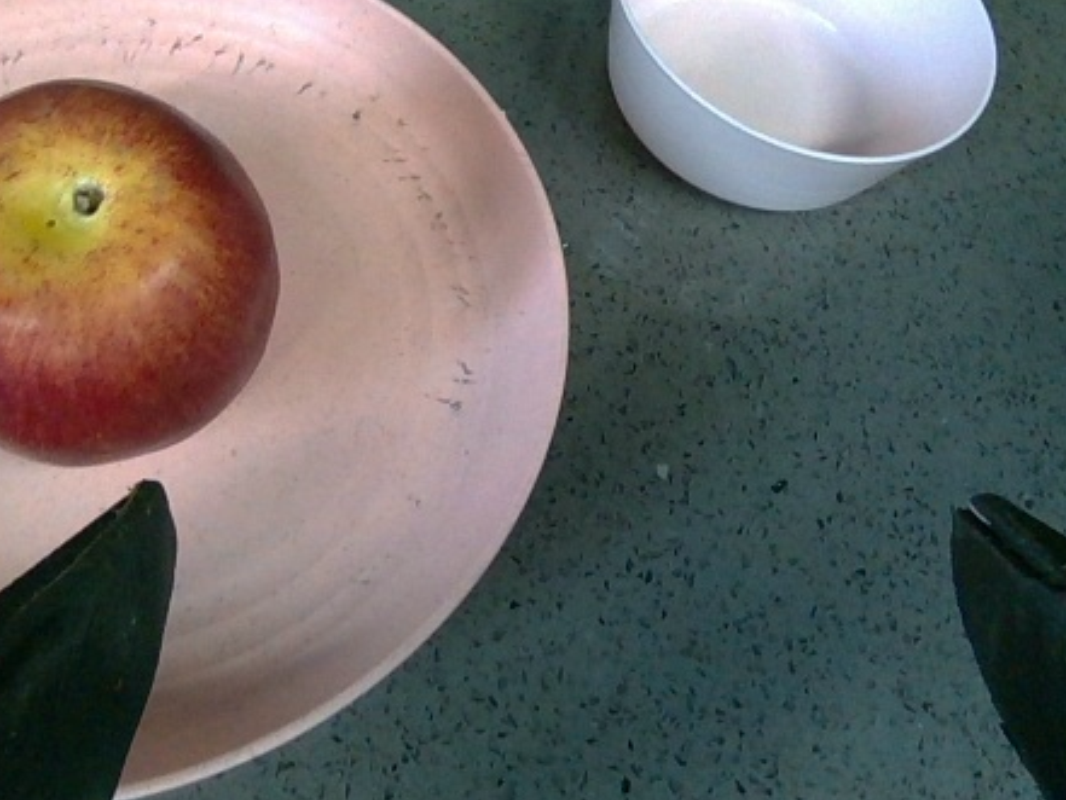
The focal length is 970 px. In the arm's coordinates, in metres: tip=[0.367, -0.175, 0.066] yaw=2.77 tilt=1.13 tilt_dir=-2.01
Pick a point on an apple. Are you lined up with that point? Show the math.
Apple: pixel (78, 276)
Where the gripper would land, going straight down: (406, 756)
Offset right in the picture ≈ -0.071 m
Offset up in the picture ≈ 0.065 m
Picture right, in the arm's axes = (cos(yaw), sin(yaw)) = (cos(2.77), sin(2.77)) = (-0.932, 0.363)
Picture up, in the arm's axes = (-sin(yaw), cos(yaw)) = (-0.363, -0.932)
Move = offset right × picture right + offset up × picture up = -0.071 × (-0.932, 0.363) + 0.065 × (-0.363, -0.932) = (0.043, -0.086) m
Target = tip + move = (0.367, -0.175) + (0.043, -0.086) = (0.410, -0.261) m
Distance to move = √(0.043² + (-0.086)²) = 0.096 m
Lined up (within 0.02 m)? 0.096 ≥ 0.02, so no
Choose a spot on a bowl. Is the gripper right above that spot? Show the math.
Bowl: pixel (803, 47)
Where the gripper would land, going straight down: (406, 756)
Offset right in the picture ≈ 0.125 m
Offset up in the picture ≈ 0.227 m
Picture right, in the arm's axes = (cos(yaw), sin(yaw)) = (cos(2.77), sin(2.77)) = (-0.932, 0.363)
Picture up, in the arm's axes = (-sin(yaw), cos(yaw)) = (-0.363, -0.932)
Move = offset right × picture right + offset up × picture up = 0.125 × (-0.932, 0.363) + 0.227 × (-0.363, -0.932) = (-0.199, -0.166) m
Target = tip + move = (0.367, -0.175) + (-0.199, -0.166) = (0.168, -0.341) m
Distance to move = √((-0.199)² + (-0.166)²) = 0.259 m
Lined up (within 0.02 m)? 0.259 ≥ 0.02, so no
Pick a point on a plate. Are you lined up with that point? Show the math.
Plate: pixel (358, 487)
Where the gripper would land, going straight down: (406, 756)
Offset right in the picture ≈ -0.016 m
Offset up in the picture ≈ 0.059 m
Picture right, in the arm's axes = (cos(yaw), sin(yaw)) = (cos(2.77), sin(2.77)) = (-0.932, 0.363)
Picture up, in the arm's axes = (-sin(yaw), cos(yaw)) = (-0.363, -0.932)
Move = offset right × picture right + offset up × picture up = -0.016 × (-0.932, 0.363) + 0.059 × (-0.363, -0.932) = (-0.007, -0.061) m
Target = tip + move = (0.367, -0.175) + (-0.007, -0.061) = (0.360, -0.236) m
Distance to move = √((-0.007)² + (-0.061)²) = 0.061 m
Lined up (within 0.02 m)? 0.061 ≥ 0.02, so no
